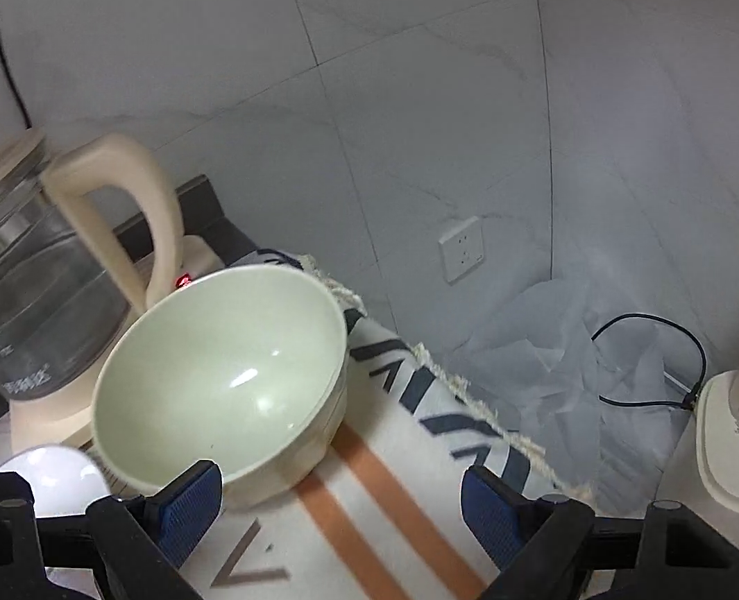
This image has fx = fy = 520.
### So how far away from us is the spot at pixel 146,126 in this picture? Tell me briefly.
From the lens, the spot at pixel 146,126 is about 43.7 cm away.

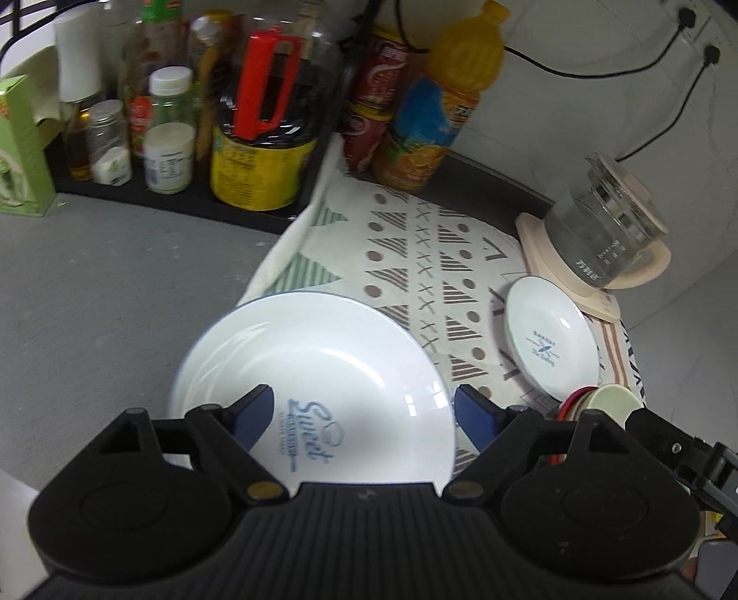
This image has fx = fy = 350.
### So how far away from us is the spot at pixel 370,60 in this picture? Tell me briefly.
From the lens, the spot at pixel 370,60 is about 30.2 cm away.

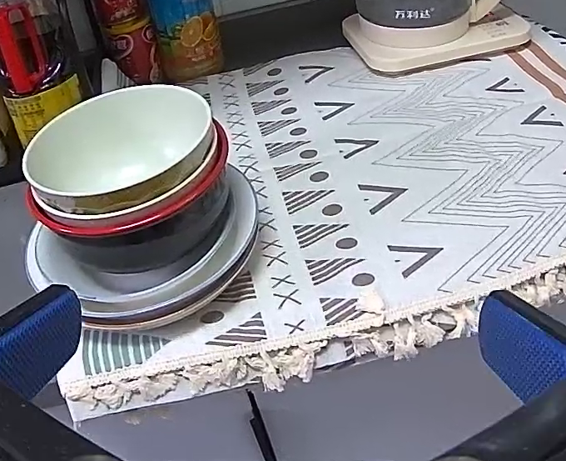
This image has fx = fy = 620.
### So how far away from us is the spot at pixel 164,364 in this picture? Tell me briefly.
From the lens, the spot at pixel 164,364 is about 43.9 cm away.

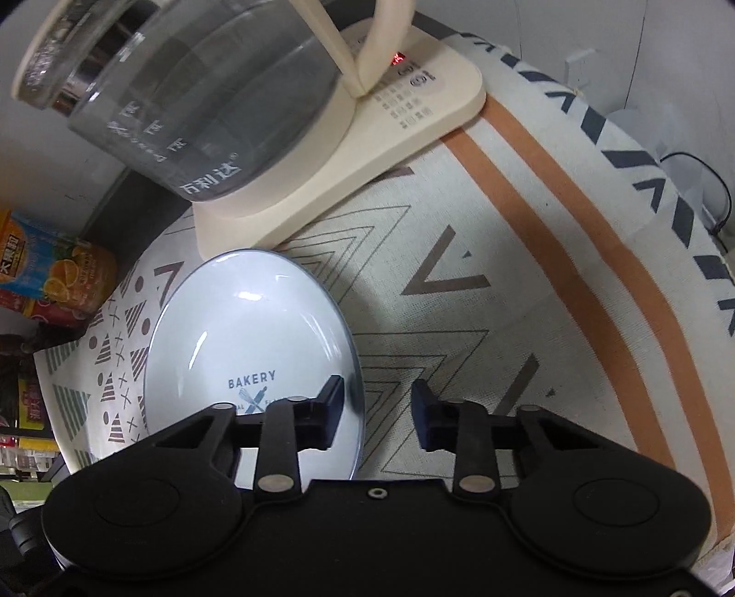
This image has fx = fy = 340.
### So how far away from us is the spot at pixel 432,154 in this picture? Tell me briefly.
From the lens, the spot at pixel 432,154 is about 18.8 cm away.

